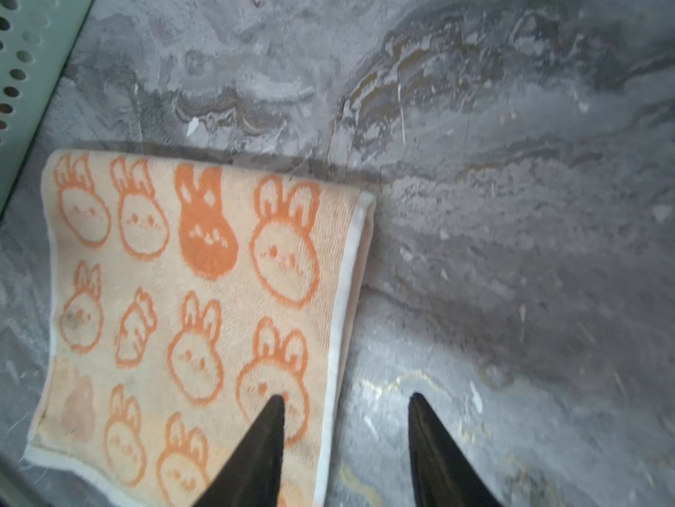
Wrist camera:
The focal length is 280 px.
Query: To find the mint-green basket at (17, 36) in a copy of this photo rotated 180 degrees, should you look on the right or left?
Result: right
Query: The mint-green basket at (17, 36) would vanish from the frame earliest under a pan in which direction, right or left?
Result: right
